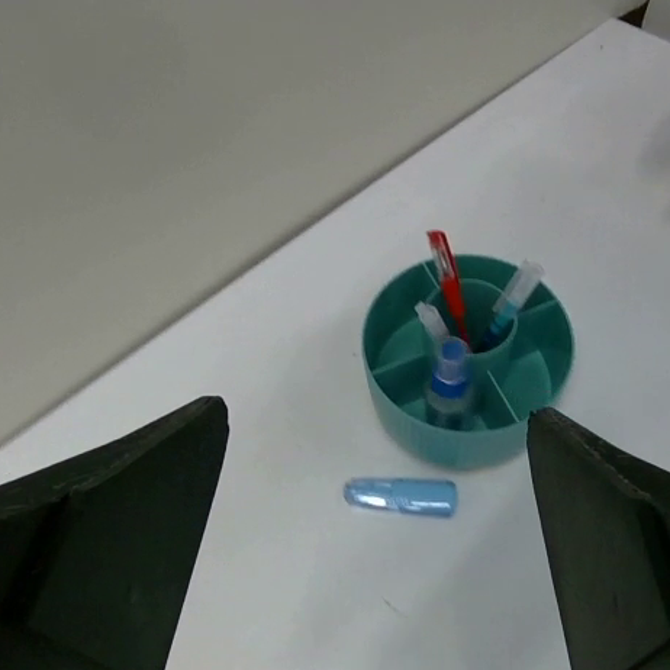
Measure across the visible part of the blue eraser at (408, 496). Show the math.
Physical size ≈ 8.4 cm
Edge pixels: (344, 493), (455, 499)
Size in the image = √((455 - 344)² + (499 - 493)²) = 111 px
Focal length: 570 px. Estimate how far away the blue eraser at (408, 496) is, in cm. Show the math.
Distance from the camera = focal length · physical size / size in the image = 570 · 8.4 / 111 = 43.1 cm
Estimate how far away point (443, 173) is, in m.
0.62
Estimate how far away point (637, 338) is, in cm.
50.4
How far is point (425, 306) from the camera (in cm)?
33.7
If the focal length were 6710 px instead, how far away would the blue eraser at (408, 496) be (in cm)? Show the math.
Distance from the camera = focal length · physical size / size in the image = 6710 · 8.4 / 111 = 507.8 cm
